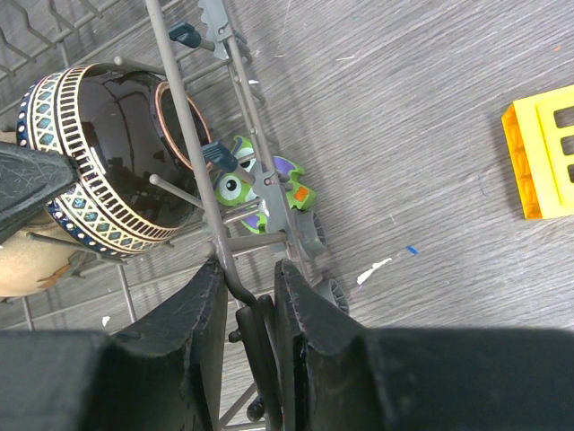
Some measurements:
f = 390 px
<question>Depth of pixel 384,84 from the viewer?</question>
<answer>Approx. 26.3 centimeters</answer>
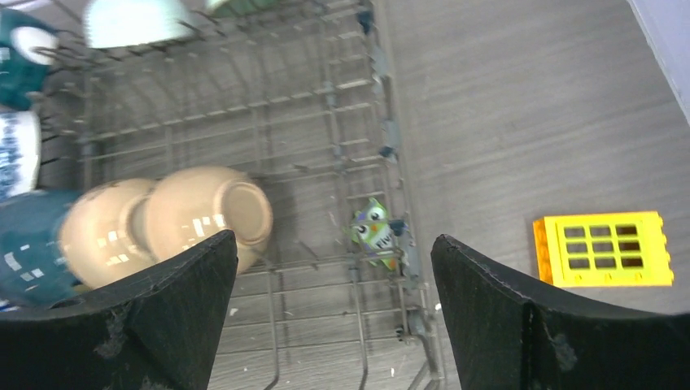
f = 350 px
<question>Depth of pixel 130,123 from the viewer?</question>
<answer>Approx. 45.9 centimeters</answer>
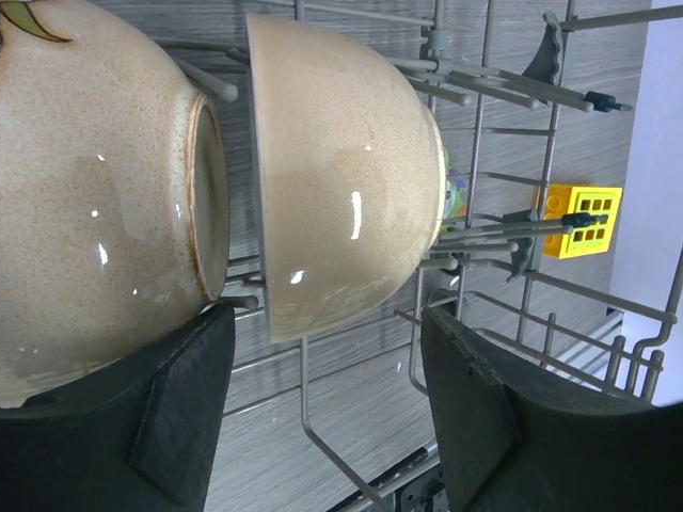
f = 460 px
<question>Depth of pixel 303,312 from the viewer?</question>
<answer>Approx. 13.6 centimeters</answer>
